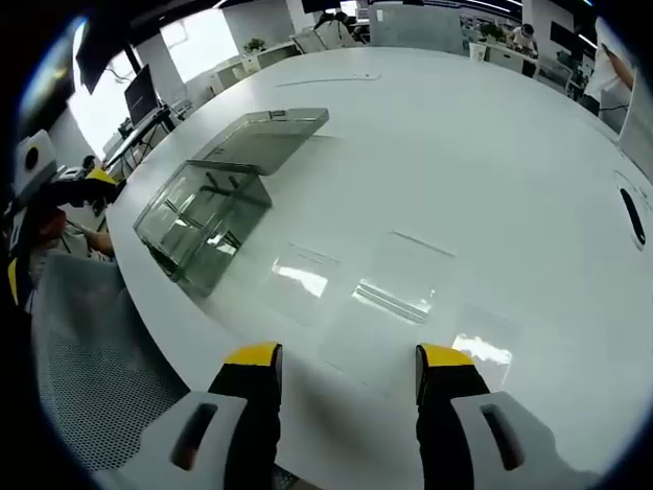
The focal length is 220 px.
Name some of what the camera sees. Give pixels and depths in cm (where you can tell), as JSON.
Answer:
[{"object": "white table", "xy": [491, 182], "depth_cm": 16.5}, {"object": "transparent guide fixture", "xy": [199, 219]}, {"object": "clear divider", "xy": [391, 298]}]

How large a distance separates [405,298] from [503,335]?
76mm

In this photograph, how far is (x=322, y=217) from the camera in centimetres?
18.7

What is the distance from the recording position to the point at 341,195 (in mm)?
196

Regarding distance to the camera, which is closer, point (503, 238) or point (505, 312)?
point (505, 312)

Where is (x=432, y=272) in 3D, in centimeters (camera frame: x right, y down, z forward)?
(7.2, 1.9, 13.9)

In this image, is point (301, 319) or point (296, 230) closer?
point (301, 319)

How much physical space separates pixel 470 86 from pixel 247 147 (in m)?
0.477

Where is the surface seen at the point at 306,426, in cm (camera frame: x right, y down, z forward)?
(-1.5, 11.4, 10.3)

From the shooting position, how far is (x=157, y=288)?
7.75 inches

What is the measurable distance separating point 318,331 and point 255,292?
0.060 m

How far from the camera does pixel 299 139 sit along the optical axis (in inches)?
8.01

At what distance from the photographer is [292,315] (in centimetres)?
14.7

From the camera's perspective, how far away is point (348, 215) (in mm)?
181

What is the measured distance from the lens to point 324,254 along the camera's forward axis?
16.7 cm

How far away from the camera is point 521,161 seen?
0.171 meters

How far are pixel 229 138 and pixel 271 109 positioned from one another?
0.541 feet

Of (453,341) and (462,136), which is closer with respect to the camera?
(453,341)
